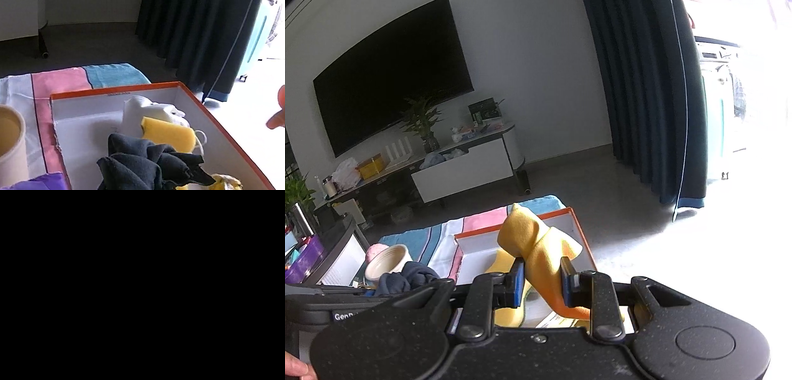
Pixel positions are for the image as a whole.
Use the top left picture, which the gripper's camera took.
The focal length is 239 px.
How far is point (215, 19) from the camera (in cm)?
93.8
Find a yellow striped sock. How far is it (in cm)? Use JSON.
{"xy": [227, 186], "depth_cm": 25.9}
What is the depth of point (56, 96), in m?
0.328
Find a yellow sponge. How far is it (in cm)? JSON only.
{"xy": [170, 133], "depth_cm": 28.4}
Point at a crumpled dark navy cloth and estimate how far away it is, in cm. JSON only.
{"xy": [144, 171], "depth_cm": 12.8}
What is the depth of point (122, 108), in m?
0.387
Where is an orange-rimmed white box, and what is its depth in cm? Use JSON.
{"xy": [223, 147], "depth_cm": 33.2}
